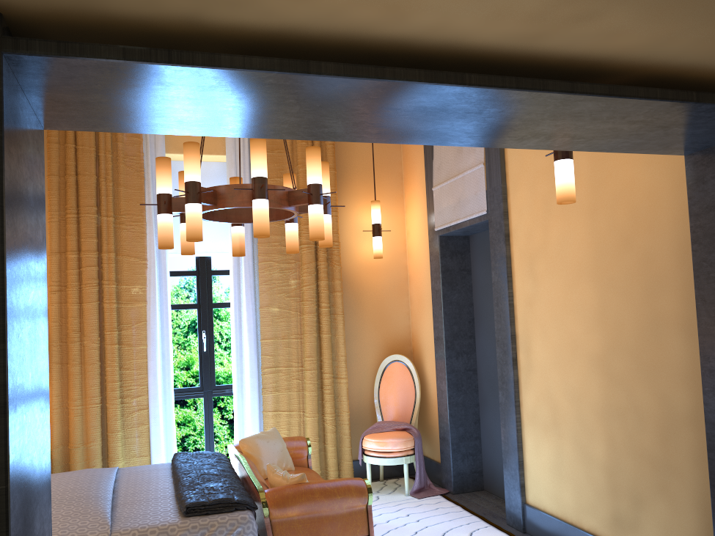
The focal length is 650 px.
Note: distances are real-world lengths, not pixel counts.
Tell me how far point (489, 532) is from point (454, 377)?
1397mm

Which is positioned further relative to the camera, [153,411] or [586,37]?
[153,411]

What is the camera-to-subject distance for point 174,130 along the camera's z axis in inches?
81.1

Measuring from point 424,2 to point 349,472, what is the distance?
15.9ft

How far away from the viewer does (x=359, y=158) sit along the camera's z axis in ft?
20.4

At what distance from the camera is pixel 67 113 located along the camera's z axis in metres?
1.85

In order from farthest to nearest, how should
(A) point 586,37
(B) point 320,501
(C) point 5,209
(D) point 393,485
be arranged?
1. (D) point 393,485
2. (B) point 320,501
3. (A) point 586,37
4. (C) point 5,209

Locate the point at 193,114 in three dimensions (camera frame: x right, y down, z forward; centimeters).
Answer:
(-48, -45, 190)

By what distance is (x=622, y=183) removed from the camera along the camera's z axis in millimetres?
3407

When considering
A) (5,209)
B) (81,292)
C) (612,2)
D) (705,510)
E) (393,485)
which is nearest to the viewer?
(5,209)

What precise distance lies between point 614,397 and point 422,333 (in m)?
2.61

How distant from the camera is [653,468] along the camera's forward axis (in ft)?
10.6

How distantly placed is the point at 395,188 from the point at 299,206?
2418mm

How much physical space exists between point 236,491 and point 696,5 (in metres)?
3.08

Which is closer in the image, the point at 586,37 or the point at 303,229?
the point at 586,37

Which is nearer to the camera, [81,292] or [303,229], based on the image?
[81,292]

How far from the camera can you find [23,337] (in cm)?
157

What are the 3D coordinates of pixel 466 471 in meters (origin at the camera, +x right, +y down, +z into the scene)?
(0.91, 1.70, 5.39)

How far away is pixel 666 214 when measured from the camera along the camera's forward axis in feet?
10.2

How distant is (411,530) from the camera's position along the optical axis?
14.7ft

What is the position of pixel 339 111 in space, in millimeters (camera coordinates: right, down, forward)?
(-54, -465, 1939)

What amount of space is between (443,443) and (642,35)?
14.2 ft

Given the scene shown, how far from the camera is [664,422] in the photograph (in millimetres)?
3154
